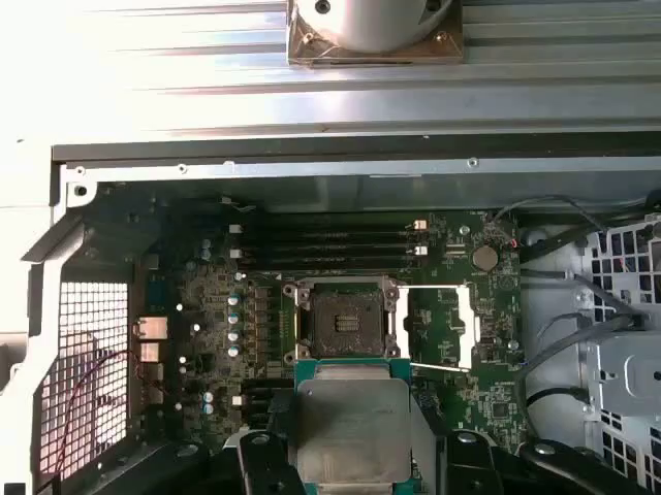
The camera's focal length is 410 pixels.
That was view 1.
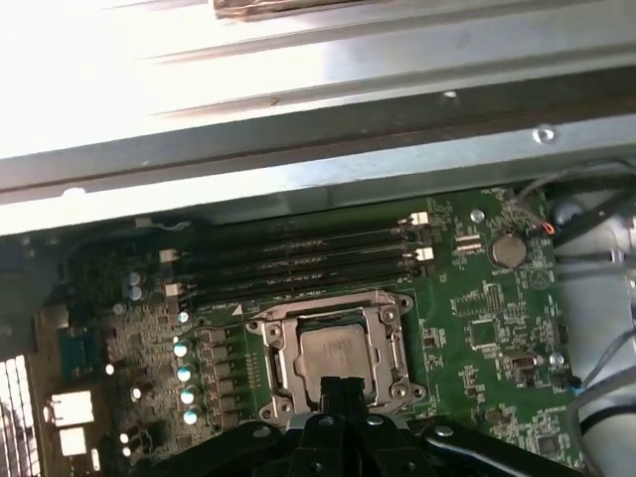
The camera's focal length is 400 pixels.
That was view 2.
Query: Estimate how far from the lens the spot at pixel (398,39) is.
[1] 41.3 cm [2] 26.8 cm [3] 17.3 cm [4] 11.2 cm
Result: [2]
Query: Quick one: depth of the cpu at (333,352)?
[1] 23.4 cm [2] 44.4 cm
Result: [1]
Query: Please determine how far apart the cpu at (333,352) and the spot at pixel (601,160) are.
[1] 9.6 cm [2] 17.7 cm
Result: [2]
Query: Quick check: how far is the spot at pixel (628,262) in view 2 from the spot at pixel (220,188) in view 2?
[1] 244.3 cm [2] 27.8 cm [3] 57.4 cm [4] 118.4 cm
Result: [2]
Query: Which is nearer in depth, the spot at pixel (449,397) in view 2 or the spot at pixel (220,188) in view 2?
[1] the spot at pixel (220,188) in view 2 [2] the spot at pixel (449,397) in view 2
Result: [1]
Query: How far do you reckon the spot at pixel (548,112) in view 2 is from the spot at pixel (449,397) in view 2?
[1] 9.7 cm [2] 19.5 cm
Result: [2]
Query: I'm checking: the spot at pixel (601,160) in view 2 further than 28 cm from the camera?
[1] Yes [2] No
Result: [2]
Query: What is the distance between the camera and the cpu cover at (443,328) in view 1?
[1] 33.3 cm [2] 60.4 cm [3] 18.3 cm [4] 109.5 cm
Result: [1]
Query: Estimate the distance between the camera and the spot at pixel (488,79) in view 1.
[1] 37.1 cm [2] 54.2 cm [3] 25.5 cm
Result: [1]
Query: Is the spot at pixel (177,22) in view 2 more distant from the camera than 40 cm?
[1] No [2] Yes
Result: [1]
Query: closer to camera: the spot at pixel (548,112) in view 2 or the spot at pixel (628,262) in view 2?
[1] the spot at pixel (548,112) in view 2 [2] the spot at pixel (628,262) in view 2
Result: [1]
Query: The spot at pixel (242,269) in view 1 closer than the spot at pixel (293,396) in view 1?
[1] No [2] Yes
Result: [1]
